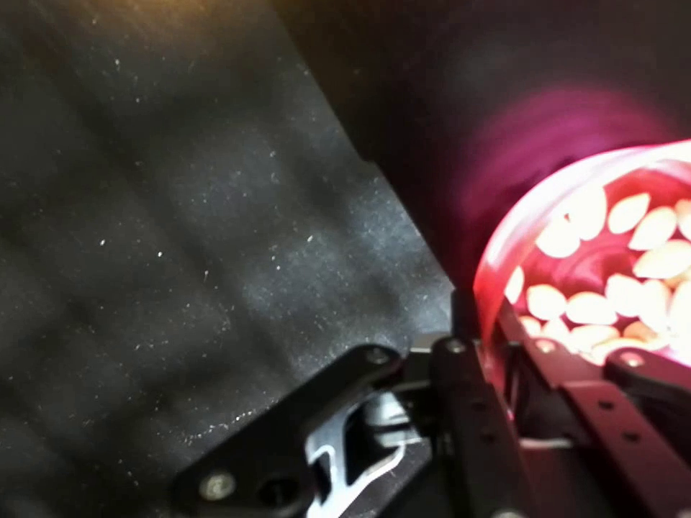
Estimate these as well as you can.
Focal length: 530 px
- How far away does pixel <574, 112> sit from the point where this was shot?
(a) 0.313m
(b) 0.166m
(c) 0.047m
(d) 0.088m
- (b) 0.166m
- Range to pixel <658, 481>?
(a) 0.128m
(b) 0.073m
(c) 0.041m
- (b) 0.073m
- the depth at pixel <202, 29>?
(a) 0.045m
(b) 0.162m
(c) 0.085m
(d) 0.307m
- (b) 0.162m
- What depth does the camera see pixel <311, 268> at?
(a) 0.194m
(b) 0.101m
- (a) 0.194m
